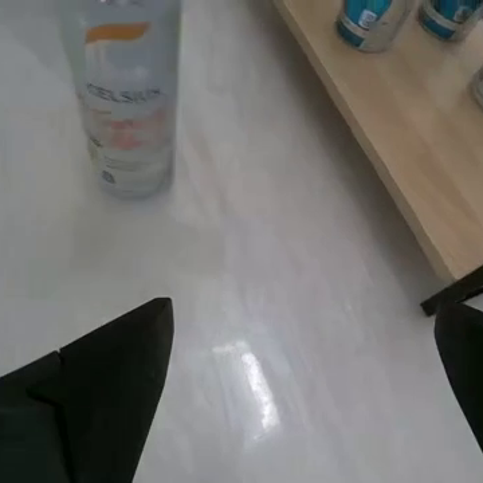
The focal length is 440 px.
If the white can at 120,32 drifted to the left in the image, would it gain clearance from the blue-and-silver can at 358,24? yes
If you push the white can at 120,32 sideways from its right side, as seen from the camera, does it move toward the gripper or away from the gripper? away from the gripper
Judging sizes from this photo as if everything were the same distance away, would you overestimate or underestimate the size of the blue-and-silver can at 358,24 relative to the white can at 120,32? underestimate
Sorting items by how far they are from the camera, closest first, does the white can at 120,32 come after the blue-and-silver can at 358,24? no
